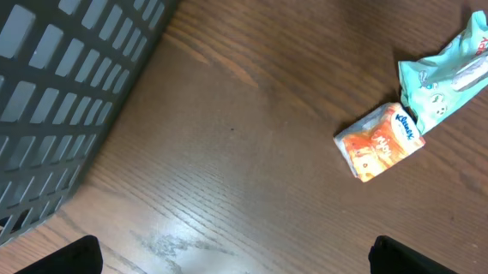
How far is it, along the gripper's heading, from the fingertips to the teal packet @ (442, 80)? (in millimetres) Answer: Estimated 200 mm.
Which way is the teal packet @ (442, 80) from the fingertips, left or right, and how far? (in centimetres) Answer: Estimate: 20.3 cm to the right.
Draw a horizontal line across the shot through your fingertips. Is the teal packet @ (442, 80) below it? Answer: No.
